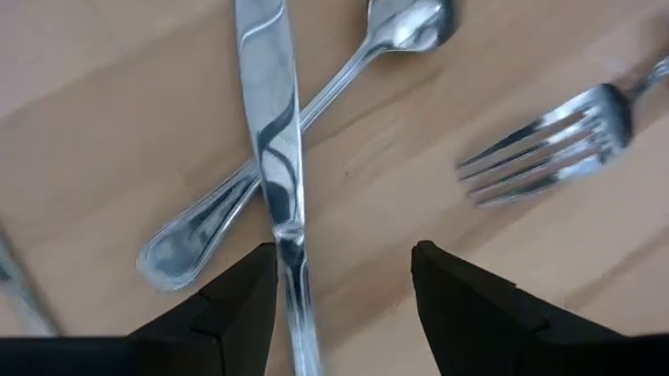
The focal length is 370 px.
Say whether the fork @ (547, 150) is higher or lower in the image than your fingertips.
The fork @ (547, 150) is higher in the image.
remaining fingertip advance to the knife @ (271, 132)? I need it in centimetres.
The knife @ (271, 132) is 4.1 cm ahead.
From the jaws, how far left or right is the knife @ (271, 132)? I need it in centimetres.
From here, 2.4 cm left.
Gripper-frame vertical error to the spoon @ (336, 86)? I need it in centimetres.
Shift 4.2 cm up.
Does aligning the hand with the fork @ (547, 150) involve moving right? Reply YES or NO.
YES
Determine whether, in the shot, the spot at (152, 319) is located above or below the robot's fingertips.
The spot at (152, 319) appears below the robot's fingertips in the shot.
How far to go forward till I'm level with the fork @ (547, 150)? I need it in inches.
2.2 in along the approach axis.
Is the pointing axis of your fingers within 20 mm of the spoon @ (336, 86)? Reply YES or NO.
NO
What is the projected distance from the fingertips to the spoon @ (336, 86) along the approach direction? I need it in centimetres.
The spoon @ (336, 86) is 5.9 cm ahead.
